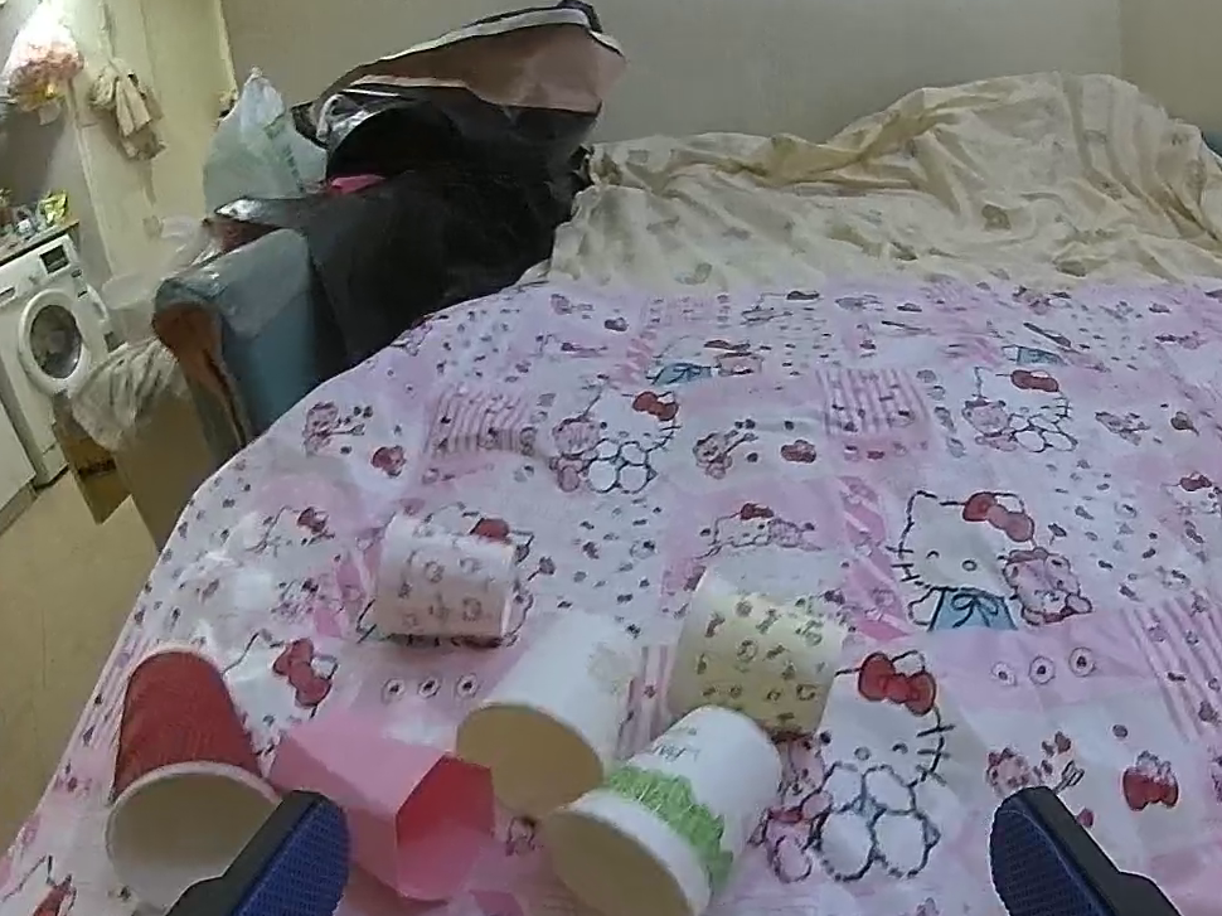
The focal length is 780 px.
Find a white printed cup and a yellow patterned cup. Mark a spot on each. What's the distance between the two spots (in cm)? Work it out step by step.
White printed cup: at (446, 573), depth ≈ 40.1 cm
Yellow patterned cup: at (761, 649), depth ≈ 33.7 cm
Difference in the image plane ≈ 16.2 cm
Depth difference = 40.1 - 33.7 = 6.4 cm
Distance = √(difference in the image plane² + depth difference²) = √(16.2² + 6.4²) = 17.4 cm
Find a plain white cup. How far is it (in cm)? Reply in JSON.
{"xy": [553, 721], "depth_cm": 29.9}
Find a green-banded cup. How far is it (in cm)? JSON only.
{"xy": [667, 828], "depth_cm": 25.7}
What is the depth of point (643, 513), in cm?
53.2
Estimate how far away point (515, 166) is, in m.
1.123
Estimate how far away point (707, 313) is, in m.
0.836
